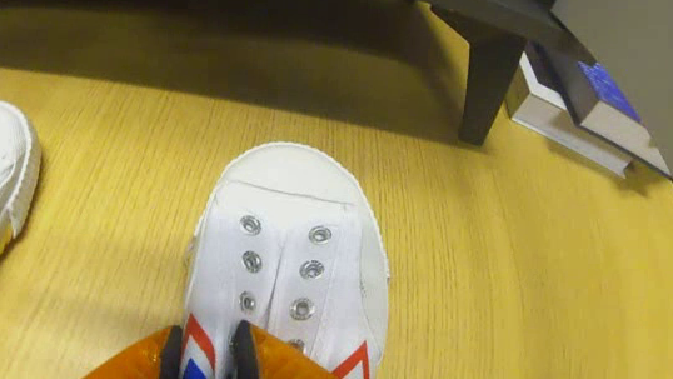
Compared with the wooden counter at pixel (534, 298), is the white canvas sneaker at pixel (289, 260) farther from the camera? No.
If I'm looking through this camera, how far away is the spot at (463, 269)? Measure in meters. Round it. Approximately 0.23 m.
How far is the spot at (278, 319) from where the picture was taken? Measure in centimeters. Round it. Approximately 14 cm.
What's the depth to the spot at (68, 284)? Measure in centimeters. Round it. Approximately 14 cm.
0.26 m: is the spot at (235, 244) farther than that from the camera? No.
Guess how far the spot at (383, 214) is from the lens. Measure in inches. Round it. Approximately 9 in.
